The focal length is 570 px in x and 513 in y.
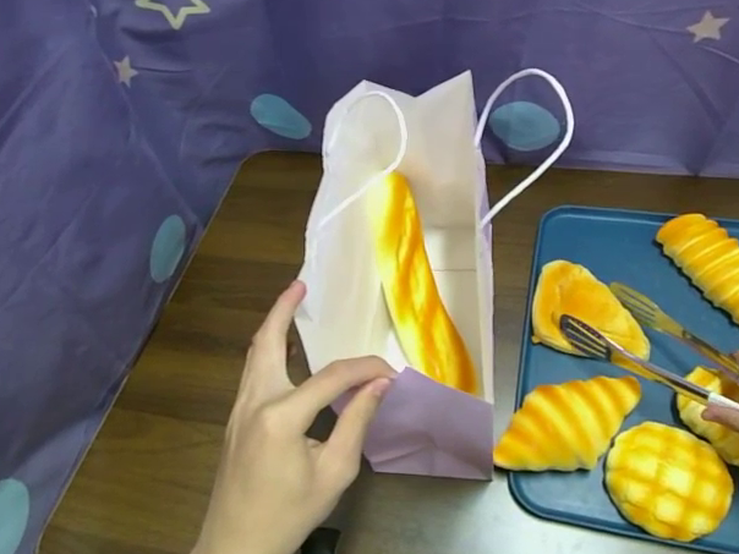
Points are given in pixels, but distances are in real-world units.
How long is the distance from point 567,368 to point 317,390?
1.146ft

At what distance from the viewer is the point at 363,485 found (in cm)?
53.6

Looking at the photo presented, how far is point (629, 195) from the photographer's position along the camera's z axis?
2.263ft

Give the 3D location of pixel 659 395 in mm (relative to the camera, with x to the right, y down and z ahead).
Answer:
(271, 123, 529)

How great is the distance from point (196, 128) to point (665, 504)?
672mm

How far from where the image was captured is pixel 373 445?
47.0 centimetres

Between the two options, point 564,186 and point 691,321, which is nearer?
point 691,321

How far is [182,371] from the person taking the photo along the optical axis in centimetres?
65.0

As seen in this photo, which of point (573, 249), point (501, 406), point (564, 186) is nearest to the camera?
point (501, 406)

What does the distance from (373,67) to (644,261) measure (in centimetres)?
39.1

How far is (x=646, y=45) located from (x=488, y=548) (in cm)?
54.3

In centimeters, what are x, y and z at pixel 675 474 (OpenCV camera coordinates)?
(24.9, 17.8, 46.3)

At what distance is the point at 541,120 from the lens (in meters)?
0.64

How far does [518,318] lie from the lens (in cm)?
60.6

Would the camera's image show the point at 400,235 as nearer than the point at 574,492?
No

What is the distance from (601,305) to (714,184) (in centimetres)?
29.7

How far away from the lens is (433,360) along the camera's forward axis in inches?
22.49

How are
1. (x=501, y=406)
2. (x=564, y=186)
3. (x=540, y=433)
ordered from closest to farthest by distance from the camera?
(x=540, y=433) < (x=501, y=406) < (x=564, y=186)

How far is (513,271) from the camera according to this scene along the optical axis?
2.098ft

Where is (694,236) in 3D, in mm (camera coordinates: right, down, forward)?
(346, -48, 589)

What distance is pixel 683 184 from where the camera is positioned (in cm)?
69.9

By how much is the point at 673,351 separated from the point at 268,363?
0.41 meters

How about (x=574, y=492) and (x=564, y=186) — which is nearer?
(x=574, y=492)
